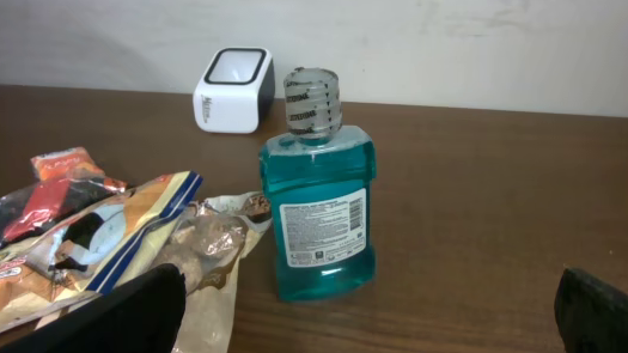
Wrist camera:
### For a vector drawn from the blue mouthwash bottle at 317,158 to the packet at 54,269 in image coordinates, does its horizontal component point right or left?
left

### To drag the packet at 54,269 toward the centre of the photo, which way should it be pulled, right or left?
right

